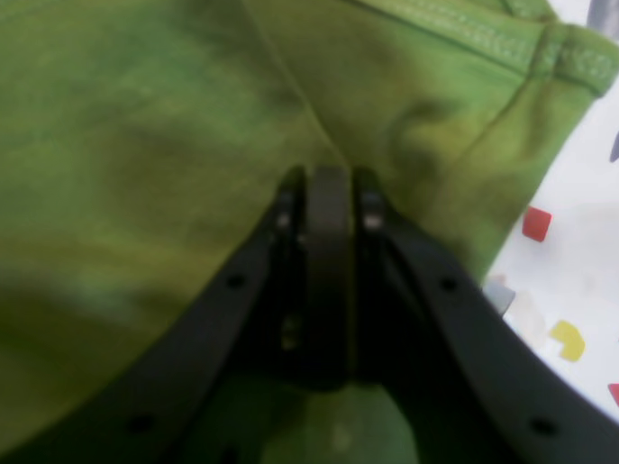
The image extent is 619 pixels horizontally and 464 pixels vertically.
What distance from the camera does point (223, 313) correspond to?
3.05 inches

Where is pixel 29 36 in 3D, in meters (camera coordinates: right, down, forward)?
(-0.062, -0.043, 0.114)

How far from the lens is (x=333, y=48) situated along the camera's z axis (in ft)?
0.369

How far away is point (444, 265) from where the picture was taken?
8.6 cm

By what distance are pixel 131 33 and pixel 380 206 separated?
67 mm

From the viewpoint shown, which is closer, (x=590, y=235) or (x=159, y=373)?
(x=159, y=373)

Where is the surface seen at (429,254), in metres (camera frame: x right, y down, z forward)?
(0.022, 0.004, 0.089)

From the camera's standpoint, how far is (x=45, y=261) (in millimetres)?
123

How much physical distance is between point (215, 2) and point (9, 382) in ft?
0.346

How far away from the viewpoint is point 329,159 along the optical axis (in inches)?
4.64

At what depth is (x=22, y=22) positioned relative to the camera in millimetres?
114

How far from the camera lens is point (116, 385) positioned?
65 mm

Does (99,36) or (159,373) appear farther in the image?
(99,36)

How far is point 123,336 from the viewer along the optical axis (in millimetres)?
125

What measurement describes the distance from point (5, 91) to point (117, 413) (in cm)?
9.0

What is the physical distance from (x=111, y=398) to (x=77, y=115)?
0.078 m

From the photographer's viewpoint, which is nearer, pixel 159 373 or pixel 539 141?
pixel 159 373

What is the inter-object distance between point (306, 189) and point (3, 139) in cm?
7.2

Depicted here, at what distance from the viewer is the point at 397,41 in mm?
110

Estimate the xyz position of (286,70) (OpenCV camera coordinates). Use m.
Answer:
(-0.005, -0.036, 0.113)
